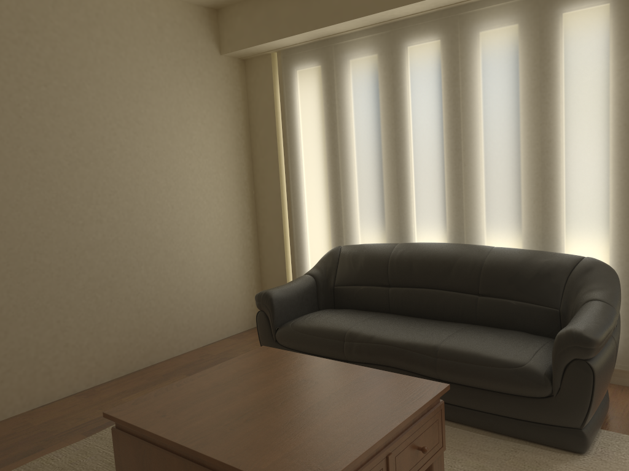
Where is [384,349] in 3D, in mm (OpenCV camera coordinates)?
(431, 702, 3339)

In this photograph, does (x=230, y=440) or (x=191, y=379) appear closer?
(x=230, y=440)

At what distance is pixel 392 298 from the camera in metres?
3.96

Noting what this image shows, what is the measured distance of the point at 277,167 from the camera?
5.11 metres

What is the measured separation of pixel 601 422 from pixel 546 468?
0.50 meters

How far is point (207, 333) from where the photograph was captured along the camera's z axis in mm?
4925

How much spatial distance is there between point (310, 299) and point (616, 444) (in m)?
2.22

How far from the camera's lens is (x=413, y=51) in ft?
13.4

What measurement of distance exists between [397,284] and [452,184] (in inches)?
33.3

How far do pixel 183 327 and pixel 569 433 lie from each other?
123 inches

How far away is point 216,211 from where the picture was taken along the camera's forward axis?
196 inches

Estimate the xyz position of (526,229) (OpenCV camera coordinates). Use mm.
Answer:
(1459, -44, 3746)

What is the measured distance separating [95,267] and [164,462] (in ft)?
7.29

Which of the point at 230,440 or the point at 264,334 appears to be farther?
the point at 264,334

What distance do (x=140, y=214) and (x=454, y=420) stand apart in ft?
9.19

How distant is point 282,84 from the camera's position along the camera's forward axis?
16.1ft

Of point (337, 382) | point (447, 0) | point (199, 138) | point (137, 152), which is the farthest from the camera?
point (199, 138)

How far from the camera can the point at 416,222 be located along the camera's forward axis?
4264 mm

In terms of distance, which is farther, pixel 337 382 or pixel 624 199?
pixel 624 199

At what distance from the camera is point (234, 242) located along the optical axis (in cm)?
516

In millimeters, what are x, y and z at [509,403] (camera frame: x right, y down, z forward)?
(1041, 896, 2907)

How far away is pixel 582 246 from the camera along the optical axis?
11.6 feet

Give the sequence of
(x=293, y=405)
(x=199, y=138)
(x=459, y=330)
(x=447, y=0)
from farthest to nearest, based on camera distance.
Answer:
(x=199, y=138) → (x=447, y=0) → (x=459, y=330) → (x=293, y=405)
